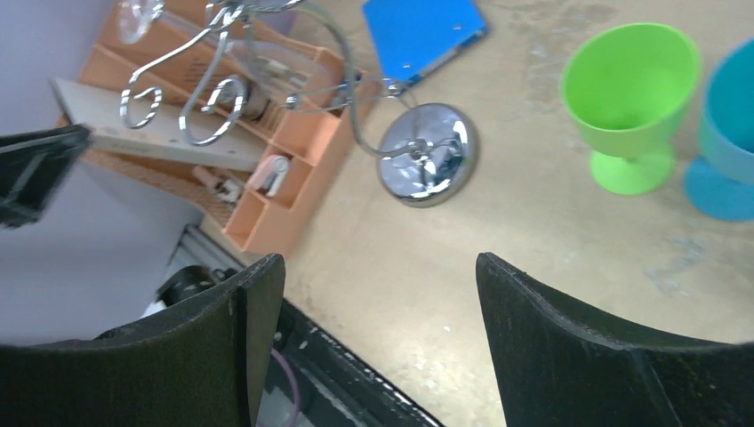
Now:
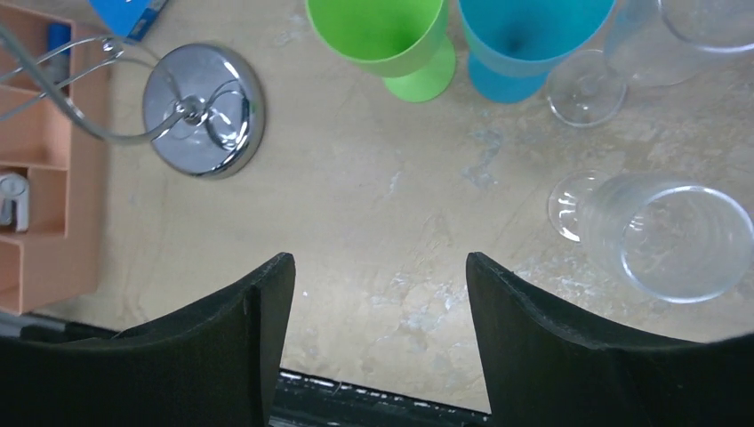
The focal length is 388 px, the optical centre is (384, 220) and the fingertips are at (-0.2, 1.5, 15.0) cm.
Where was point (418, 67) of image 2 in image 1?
[635, 155]
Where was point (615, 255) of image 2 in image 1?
out of view
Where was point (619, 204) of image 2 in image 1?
out of view
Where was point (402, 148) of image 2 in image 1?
[589, 230]
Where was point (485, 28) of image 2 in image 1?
[728, 129]
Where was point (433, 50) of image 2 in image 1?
[650, 149]
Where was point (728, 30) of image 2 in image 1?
out of view
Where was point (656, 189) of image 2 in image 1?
out of view
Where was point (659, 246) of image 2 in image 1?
out of view
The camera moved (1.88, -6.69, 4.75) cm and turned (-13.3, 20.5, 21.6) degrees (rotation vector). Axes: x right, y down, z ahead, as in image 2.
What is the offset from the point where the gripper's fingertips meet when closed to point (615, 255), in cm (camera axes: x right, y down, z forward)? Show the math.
Same point in image 1: out of view, so can't triangulate
Estimated depth ≈ 19.6 cm
Right of the camera = (x - centre x) · depth / focal length = (615 - 384) · 19.6 / 388 = 11.7 cm
Down from the camera = (y - centre y) · depth / focal length = (255 - 220) · 19.6 / 388 = 1.8 cm
From the fingertips = (right, down, depth) - fingertips = (11.7, 1.8, 19.6) - (-0.2, 1.5, 15.0) = (11.9, 0.3, 4.6) cm
Between the fingers? no
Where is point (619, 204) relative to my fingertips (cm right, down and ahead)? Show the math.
Same point in image 1: out of view, so can't triangulate
Estimated depth ≈ 20.4 cm
Right of the camera ≈ 12.5 cm
Down from the camera ≈ -0.8 cm
From the fingertips = (right, down, depth) - fingertips = (12.5, -0.8, 20.4) - (-0.2, 1.5, 15.0) = (12.7, -2.3, 5.4) cm
Between the fingers? no
